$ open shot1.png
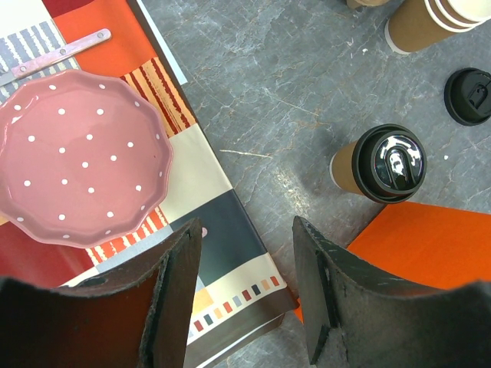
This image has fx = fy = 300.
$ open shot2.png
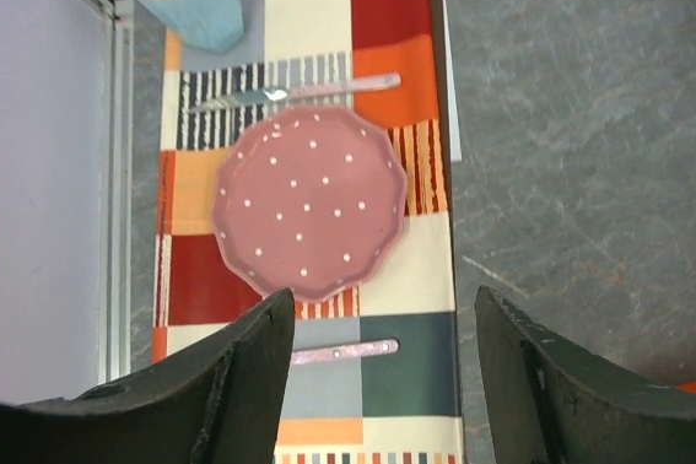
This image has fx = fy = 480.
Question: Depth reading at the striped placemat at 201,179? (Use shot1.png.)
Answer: It's 376 millimetres away.

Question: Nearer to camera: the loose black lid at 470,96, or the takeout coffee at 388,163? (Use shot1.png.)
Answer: The closer one is the takeout coffee.

